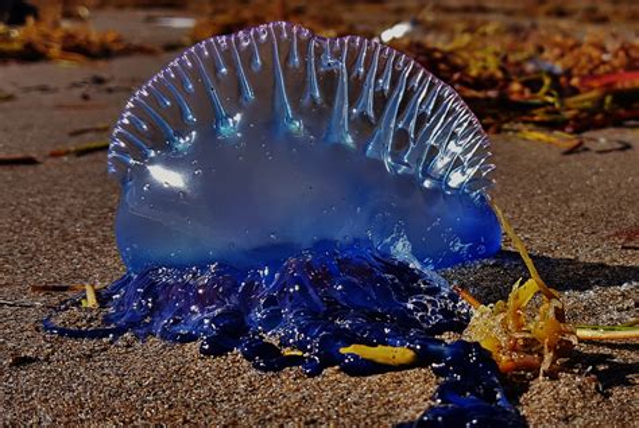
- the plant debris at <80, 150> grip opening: 0.2 in
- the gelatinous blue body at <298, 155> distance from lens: 25.3 in
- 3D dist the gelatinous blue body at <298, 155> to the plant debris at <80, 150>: 11.9 in
